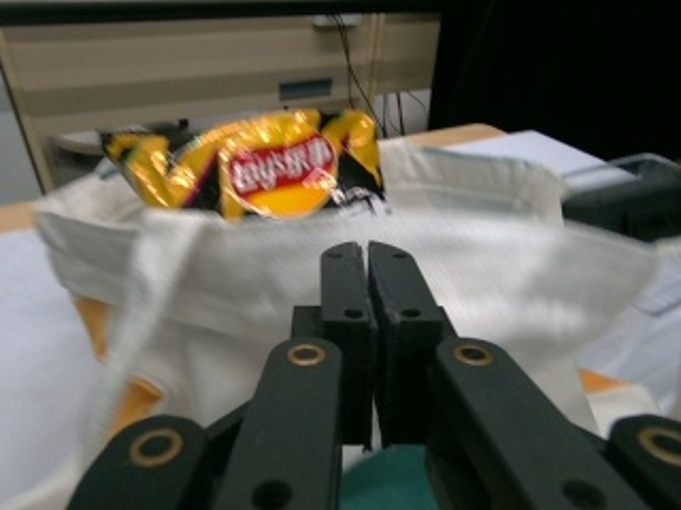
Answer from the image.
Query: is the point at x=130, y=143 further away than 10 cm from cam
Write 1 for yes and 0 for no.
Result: 1
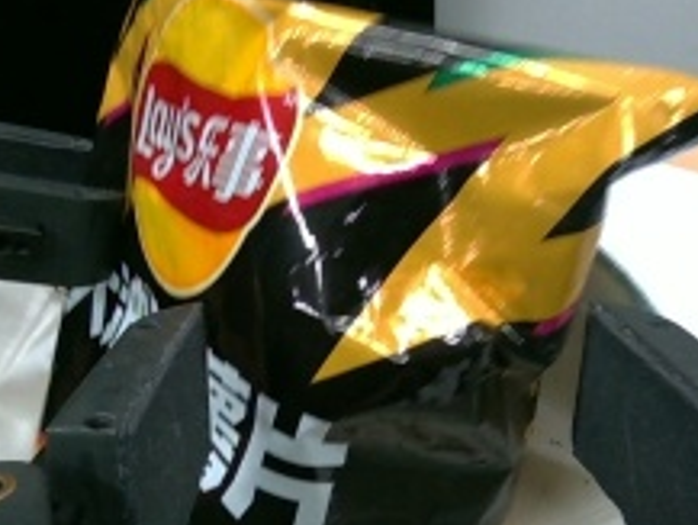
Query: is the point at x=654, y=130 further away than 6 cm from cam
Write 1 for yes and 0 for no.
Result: 1
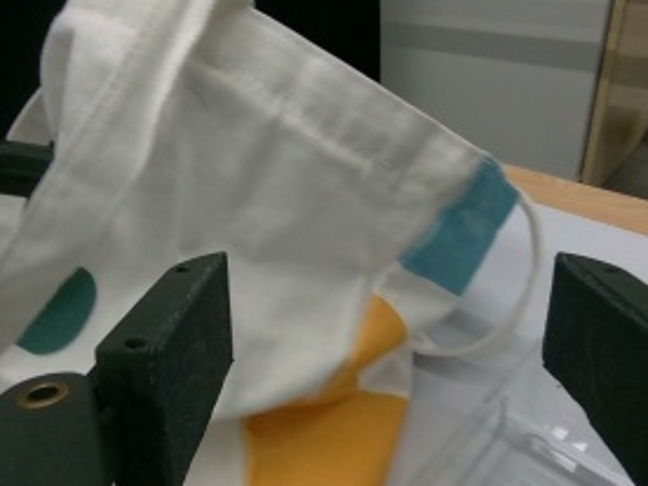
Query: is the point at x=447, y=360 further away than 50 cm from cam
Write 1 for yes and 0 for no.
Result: 0
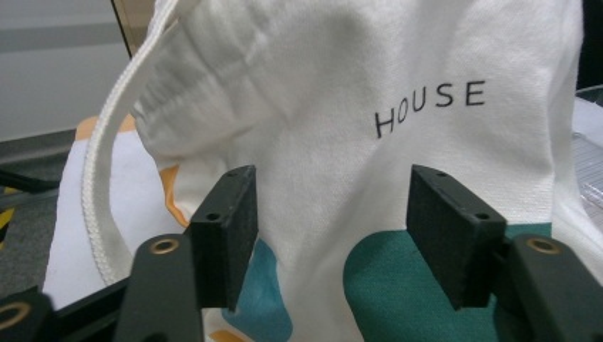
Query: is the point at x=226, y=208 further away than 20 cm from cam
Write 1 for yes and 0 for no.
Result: 0
